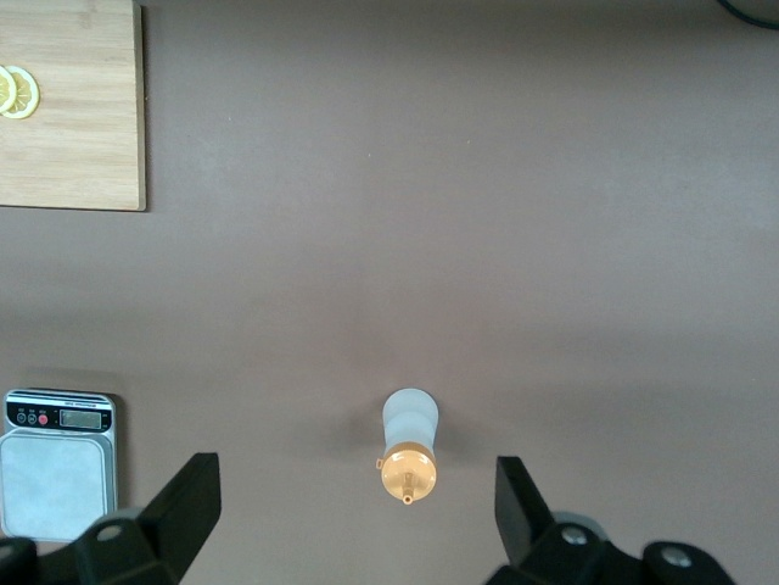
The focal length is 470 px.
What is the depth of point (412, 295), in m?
0.584
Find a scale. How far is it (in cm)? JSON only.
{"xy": [57, 444], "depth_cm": 60.1}
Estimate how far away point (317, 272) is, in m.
0.586
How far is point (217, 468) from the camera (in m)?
0.167
